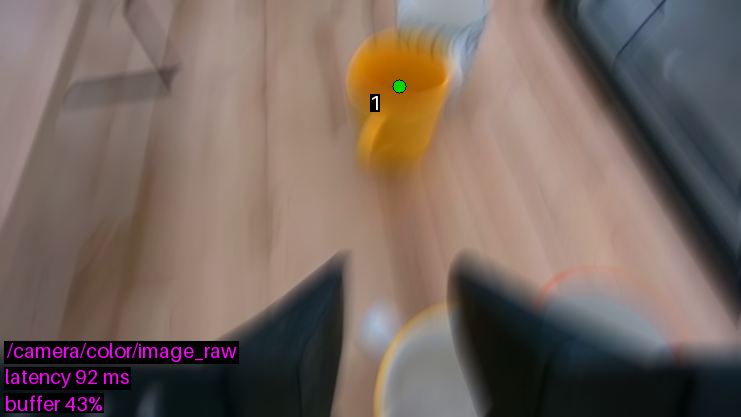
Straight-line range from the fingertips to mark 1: 30.3 cm.
